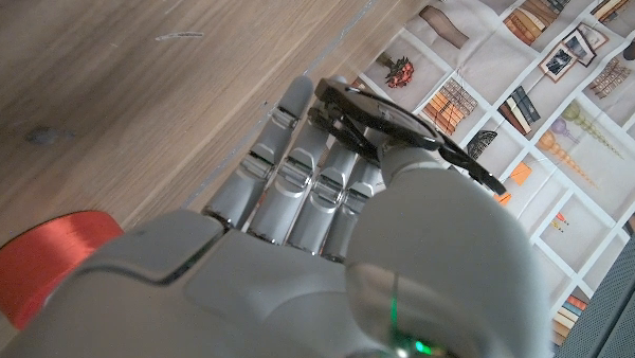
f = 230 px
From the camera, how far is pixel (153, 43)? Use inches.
6.5 inches
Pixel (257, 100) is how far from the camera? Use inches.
12.7 inches
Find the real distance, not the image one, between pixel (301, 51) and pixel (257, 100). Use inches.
3.4 inches
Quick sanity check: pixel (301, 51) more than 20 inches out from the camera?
nope
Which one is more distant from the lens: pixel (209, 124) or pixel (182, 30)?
pixel (209, 124)
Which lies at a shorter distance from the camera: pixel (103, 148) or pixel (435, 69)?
pixel (103, 148)
